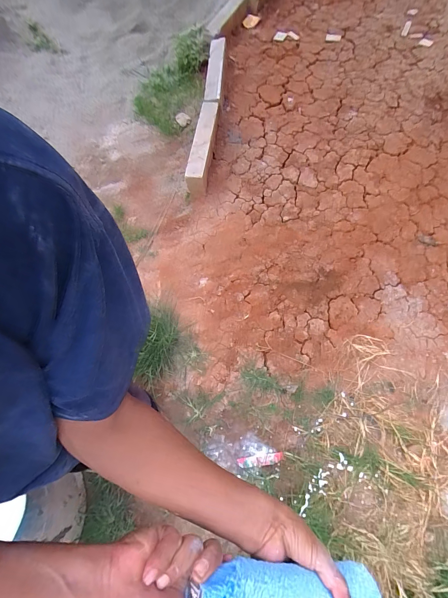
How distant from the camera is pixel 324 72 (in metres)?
1.965

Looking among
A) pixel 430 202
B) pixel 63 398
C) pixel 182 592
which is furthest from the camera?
pixel 430 202

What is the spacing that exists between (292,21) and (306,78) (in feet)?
1.010

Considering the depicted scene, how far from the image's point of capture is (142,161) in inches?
71.12

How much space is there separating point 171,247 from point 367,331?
1094mm

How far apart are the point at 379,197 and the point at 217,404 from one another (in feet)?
4.673

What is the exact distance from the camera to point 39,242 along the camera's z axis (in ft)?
0.598

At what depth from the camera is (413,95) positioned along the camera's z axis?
2.014 m

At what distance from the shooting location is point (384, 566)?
3.554ft

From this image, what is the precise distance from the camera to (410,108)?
1944 mm

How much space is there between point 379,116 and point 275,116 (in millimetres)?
653

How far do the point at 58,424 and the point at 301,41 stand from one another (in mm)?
2386

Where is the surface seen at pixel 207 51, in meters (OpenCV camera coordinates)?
(-0.090, -1.335, 1.635)

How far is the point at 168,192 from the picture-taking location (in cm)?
176.2

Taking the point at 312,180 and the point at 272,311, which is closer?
the point at 272,311

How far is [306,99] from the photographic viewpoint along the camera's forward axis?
73.93 inches

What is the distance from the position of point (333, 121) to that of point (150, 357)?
5.710 ft

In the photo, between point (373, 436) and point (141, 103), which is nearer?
point (373, 436)

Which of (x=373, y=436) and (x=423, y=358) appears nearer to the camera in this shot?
(x=373, y=436)

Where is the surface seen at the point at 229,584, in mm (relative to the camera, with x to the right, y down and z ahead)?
(6, 284, 301)

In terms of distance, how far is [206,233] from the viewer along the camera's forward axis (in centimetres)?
165.8

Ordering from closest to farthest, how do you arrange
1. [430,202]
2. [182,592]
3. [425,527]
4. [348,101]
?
[182,592] → [425,527] → [430,202] → [348,101]

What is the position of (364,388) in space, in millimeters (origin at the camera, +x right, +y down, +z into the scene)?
(642, 408, 1383)
